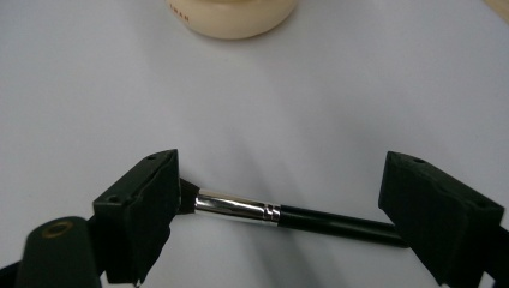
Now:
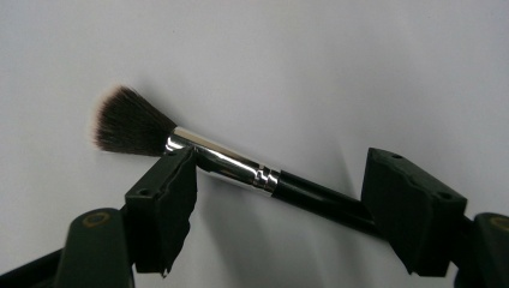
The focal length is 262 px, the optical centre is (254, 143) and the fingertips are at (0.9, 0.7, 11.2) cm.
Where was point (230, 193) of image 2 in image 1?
[247, 231]
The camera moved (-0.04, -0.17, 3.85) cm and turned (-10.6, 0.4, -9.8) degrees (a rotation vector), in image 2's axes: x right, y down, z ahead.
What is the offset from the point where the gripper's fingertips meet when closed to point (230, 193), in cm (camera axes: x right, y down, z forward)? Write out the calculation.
Same point in image 1: (247, 231)
Lens distortion: small
Without the rotation = (247, 231) rotated by (10.6, -0.4, 9.8) degrees = (235, 177)
Parallax in y = 177 - 193 = -16 px
Pixels from centre = 177 - 143 = 34 px
Depth = (focal length * move down - pixels from centre * move ahead) / parallax = (262 * (-0.17) - 34 * 3.85) / (-16) = (-44.54 - 130.9) / (-16) = -175.44 / (-16) = 11.0 cm
Right of the camera = (x - centre x) * depth / focal length = (230 - 254) * 11.0 / 262 = -1.0 cm
Down from the camera = (y - centre y) * depth / focal length = (193 - 143) * 11.0 / 262 = 2.1 cm
From the fingertips = (right, down, depth) - fingertips = (-1.0, 2.1, 11.0) - (0.9, 0.7, 11.2) = (-1.9, 1.4, -0.2) cm
Is that point where the fingertips would close? maybe
